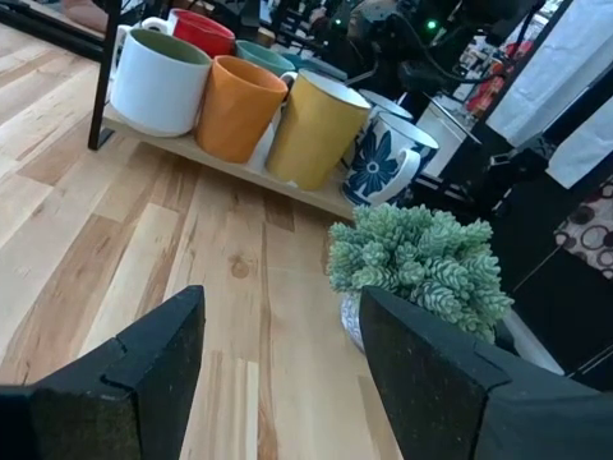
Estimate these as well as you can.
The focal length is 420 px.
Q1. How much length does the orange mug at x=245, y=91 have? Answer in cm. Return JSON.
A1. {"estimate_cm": 12}

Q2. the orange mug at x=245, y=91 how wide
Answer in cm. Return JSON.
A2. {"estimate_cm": 8}

